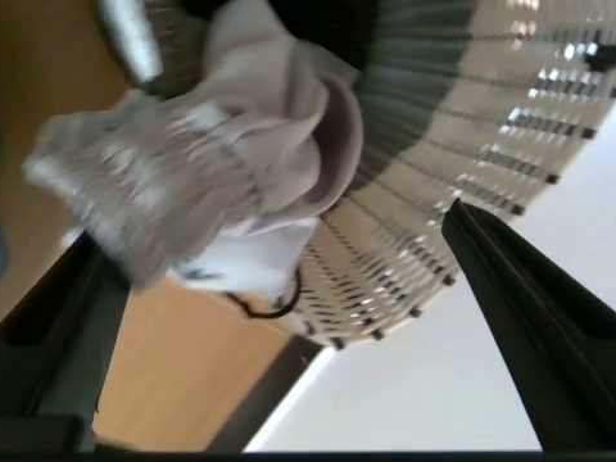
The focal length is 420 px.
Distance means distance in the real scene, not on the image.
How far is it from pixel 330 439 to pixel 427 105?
51.3 cm

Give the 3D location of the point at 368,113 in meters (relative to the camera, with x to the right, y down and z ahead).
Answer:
(0.066, -0.130, 0.471)

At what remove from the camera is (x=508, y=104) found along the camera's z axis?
1.214 ft

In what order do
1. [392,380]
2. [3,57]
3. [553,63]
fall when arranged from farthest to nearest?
[392,380], [3,57], [553,63]

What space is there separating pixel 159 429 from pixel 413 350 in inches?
18.64

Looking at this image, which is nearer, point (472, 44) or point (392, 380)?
point (472, 44)

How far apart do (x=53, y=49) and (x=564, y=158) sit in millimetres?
548

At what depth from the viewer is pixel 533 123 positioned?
35.0 centimetres

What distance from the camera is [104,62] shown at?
0.51 meters

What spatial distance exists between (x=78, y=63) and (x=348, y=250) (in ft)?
1.34

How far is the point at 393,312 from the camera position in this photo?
0.33 m

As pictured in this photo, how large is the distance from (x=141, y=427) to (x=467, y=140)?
2.297 ft

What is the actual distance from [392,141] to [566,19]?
165 millimetres

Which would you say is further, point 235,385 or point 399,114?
point 235,385

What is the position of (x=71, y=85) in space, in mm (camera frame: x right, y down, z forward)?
(-299, -185, 498)

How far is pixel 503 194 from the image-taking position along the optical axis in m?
0.34

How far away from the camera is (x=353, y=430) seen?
640 mm

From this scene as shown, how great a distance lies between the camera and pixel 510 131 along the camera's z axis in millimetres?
362

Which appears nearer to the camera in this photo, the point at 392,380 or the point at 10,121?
the point at 10,121

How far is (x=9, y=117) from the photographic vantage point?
48.3 cm

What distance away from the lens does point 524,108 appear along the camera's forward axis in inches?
14.17

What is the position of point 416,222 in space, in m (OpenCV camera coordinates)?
(0.093, -0.007, 0.372)

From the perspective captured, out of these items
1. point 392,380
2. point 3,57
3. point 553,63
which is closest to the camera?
point 553,63
